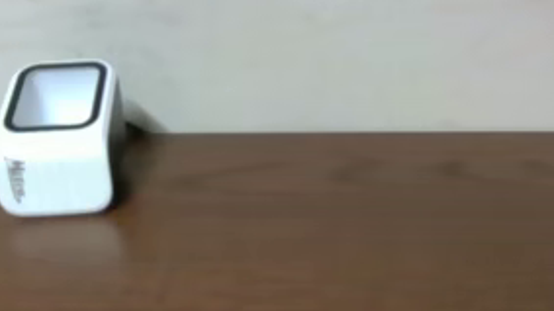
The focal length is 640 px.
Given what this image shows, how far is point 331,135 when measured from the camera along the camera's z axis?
611mm

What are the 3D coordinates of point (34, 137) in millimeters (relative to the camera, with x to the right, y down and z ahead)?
(-173, -12, 464)

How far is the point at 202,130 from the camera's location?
628 millimetres

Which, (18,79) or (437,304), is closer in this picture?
(437,304)

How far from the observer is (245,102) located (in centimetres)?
61.2

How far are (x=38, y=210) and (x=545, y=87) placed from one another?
44.9 cm

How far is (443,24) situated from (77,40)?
0.330 meters

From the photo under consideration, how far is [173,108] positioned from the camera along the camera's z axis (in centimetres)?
62.1

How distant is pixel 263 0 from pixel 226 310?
298mm

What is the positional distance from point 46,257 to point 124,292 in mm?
78

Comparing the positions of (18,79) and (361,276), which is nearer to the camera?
(361,276)

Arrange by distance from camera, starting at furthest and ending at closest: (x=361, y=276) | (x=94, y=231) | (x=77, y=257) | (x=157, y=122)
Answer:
(x=157, y=122)
(x=94, y=231)
(x=77, y=257)
(x=361, y=276)

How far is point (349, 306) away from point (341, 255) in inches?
2.14

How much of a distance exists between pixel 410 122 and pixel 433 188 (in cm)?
11.4

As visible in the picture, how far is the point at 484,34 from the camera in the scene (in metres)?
0.567

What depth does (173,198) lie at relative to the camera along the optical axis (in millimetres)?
509

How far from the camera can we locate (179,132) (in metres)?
0.631

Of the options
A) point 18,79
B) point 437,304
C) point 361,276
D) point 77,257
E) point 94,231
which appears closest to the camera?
point 437,304

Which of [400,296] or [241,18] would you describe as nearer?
[400,296]

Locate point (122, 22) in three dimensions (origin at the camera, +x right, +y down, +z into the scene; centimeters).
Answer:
(-13.8, -11.8, 59.1)

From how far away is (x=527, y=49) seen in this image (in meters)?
0.570

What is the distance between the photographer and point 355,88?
59.7 cm

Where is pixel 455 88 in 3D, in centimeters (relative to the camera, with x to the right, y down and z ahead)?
(16.4, -6.0, 59.0)
